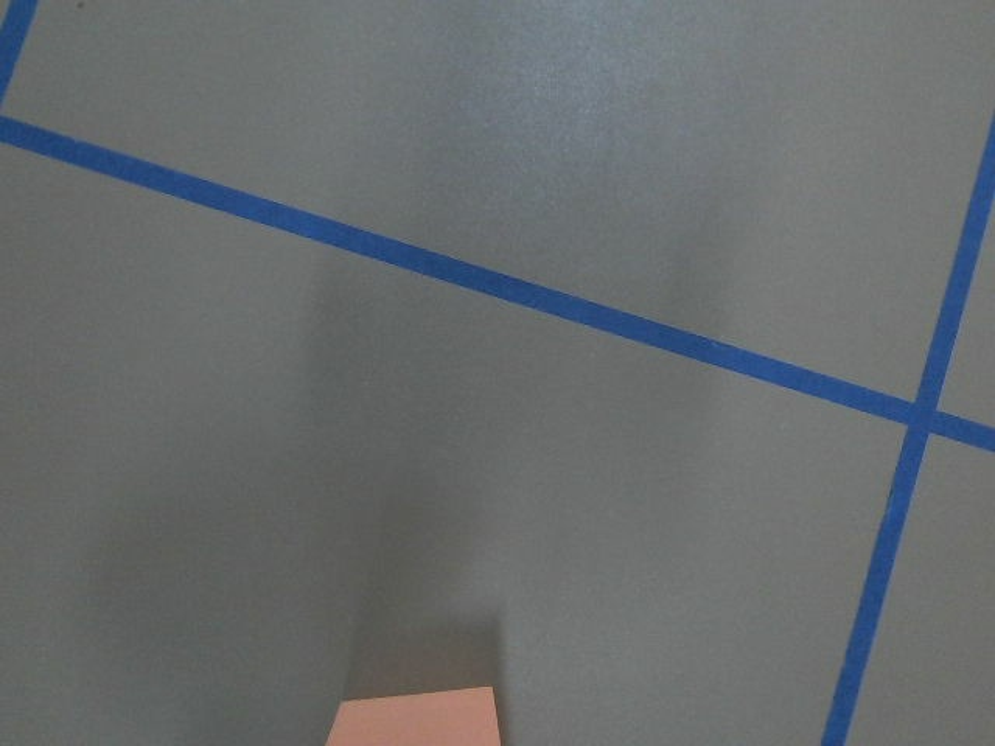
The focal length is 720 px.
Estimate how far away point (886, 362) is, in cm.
30.3
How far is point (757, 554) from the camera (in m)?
0.297
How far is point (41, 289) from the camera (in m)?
0.278
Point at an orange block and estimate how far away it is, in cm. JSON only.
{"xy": [440, 718], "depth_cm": 26.5}
